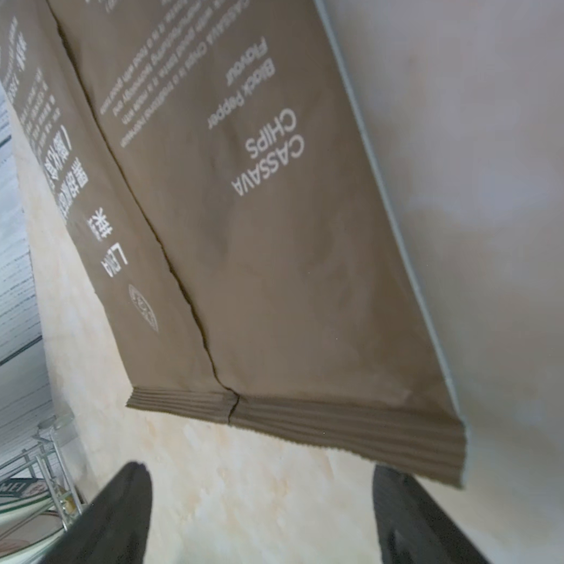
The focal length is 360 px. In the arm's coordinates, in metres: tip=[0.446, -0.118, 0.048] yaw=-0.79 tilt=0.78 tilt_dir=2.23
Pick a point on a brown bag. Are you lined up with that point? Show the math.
Brown bag: at (257, 197)
Where the gripper would land if it went straight down: (320, 417)
Offset right in the image: about -0.025 m
Offset up in the image: about 0.060 m
Image right, in the arm's axes = (cos(yaw), sin(yaw)) = (cos(-0.79), sin(-0.79)) = (0.704, -0.710)
Image up, in the arm's axes = (-sin(yaw), cos(yaw)) = (0.710, 0.704)
Move = offset right * image right + offset up * image up = -0.025 * (0.704, -0.710) + 0.060 * (0.710, 0.704) = (0.025, 0.060) m
Target = tip + move = (0.446, -0.118) + (0.025, 0.060) = (0.471, -0.058) m
Distance to move = sqrt(0.025^2 + 0.060^2) = 0.065 m
Lined up (within 0.02 m)? 0.065 >= 0.02, so no
